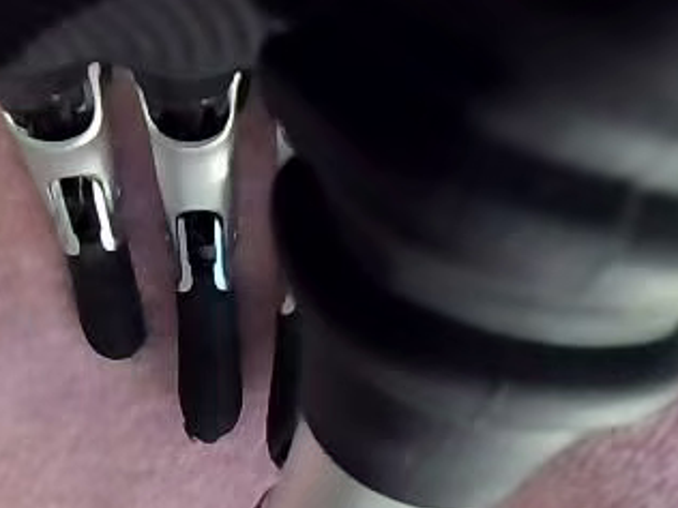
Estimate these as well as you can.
Seen from the camera, of the spot at pixel column 554, row 491 and the spot at pixel column 35, row 136 the further one is the spot at pixel column 554, row 491.
As far as I can tell, the spot at pixel column 219, row 341 is 133 millimeters from the camera.
The spot at pixel column 361, row 461 lies at roughly 72 millimeters from the camera.
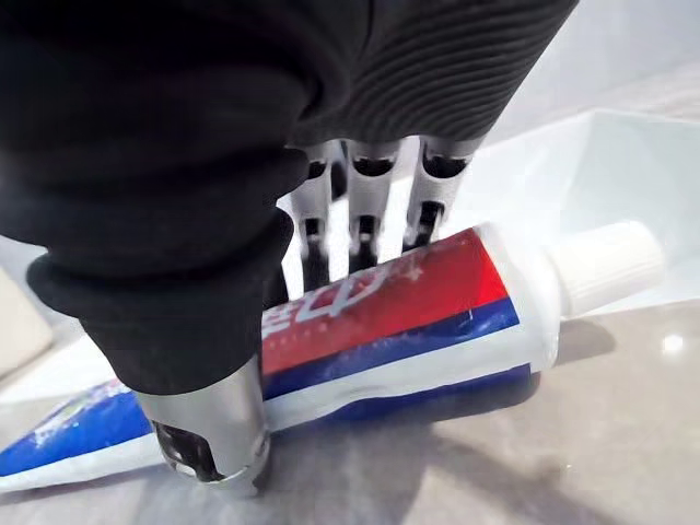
Seen from the camera, of the spot at pixel column 164, row 395 and the tube at pixel column 436, row 316 the further one is the tube at pixel column 436, row 316.
As far as I can tell, the spot at pixel column 218, row 323 is 66 millimeters from the camera.
The spot at pixel column 373, row 275 lies at roughly 115 millimeters from the camera.
